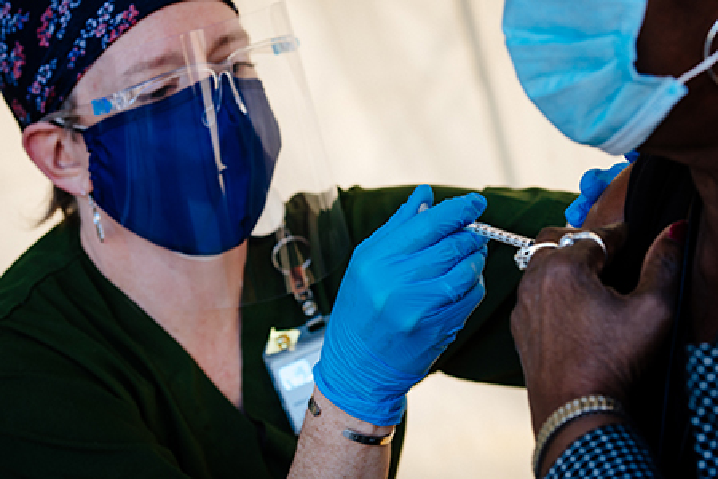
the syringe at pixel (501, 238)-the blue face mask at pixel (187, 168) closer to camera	the syringe
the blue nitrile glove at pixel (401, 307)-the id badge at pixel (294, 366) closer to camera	the blue nitrile glove
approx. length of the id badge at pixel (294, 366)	0.084 metres
